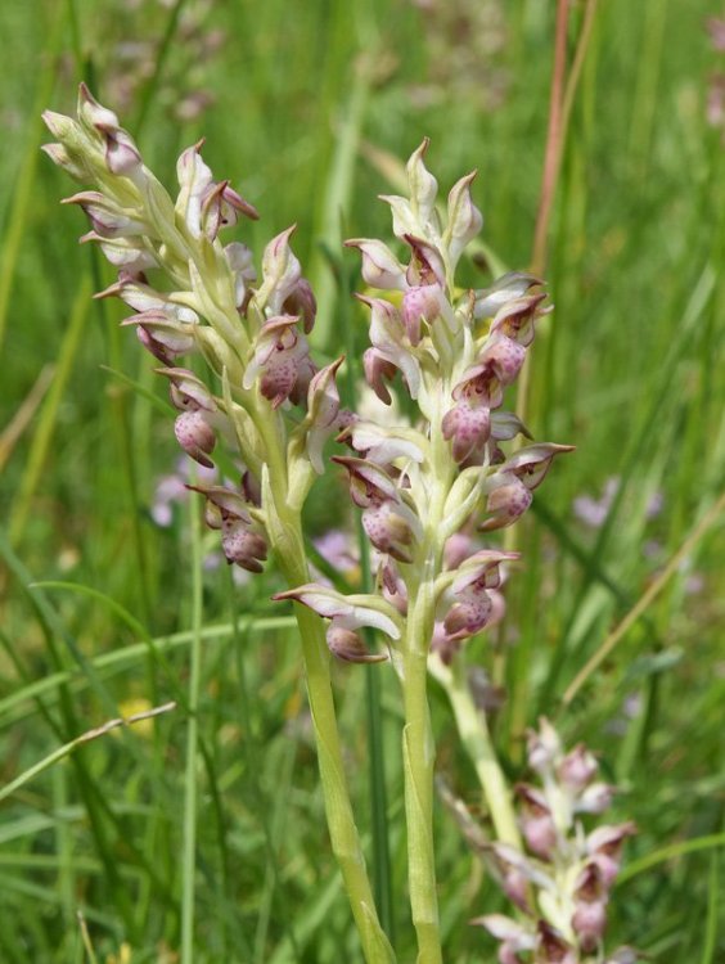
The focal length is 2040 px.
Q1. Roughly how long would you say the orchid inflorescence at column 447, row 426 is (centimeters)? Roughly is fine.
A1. 7 cm

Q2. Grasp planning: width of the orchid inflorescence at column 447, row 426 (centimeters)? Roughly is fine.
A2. 3 cm

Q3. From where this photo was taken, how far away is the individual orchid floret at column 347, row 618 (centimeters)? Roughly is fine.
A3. 26 cm

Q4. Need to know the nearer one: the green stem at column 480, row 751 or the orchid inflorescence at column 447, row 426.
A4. The orchid inflorescence

